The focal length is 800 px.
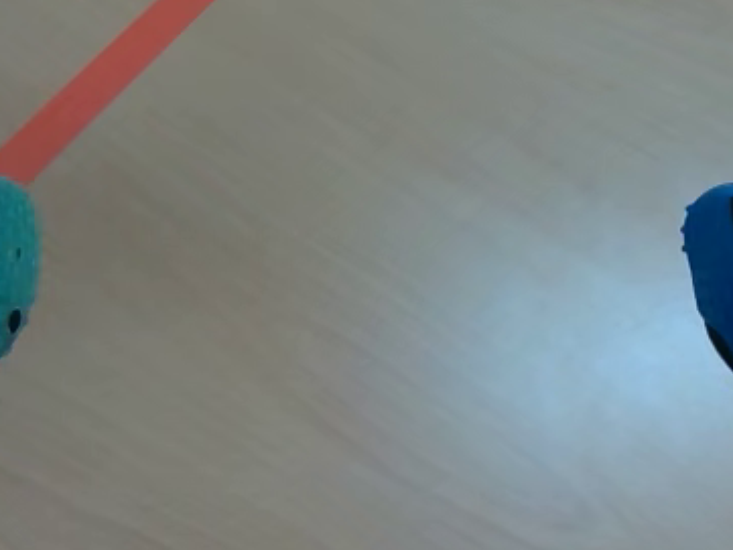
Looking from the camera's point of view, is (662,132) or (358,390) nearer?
(358,390)

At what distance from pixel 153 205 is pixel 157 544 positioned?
123 mm

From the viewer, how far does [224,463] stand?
11.08 inches

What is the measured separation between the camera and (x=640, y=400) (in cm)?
29.3

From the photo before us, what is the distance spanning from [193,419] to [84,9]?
7.40 inches

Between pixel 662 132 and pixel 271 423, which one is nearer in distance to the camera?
pixel 271 423

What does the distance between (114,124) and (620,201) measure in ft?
0.689

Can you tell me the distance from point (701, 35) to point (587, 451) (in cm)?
20.6

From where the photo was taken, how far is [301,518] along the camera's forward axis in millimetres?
276

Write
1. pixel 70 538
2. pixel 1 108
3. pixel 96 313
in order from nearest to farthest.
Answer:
pixel 70 538 < pixel 96 313 < pixel 1 108

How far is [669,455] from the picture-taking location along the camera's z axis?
0.286m

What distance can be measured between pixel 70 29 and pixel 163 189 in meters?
0.090

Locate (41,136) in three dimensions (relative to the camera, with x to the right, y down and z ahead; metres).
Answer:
(-0.129, -0.056, 0.324)

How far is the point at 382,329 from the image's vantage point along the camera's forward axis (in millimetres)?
300

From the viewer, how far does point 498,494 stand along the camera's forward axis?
28.0 centimetres

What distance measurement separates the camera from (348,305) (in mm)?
303

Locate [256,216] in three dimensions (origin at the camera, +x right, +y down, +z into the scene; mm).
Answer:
(-42, -24, 315)

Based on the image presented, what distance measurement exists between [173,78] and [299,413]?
0.497ft

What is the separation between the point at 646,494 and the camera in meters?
0.281

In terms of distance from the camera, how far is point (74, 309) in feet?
0.984

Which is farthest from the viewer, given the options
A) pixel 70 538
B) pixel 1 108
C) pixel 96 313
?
pixel 1 108

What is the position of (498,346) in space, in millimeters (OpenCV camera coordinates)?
(50, 26, 299)
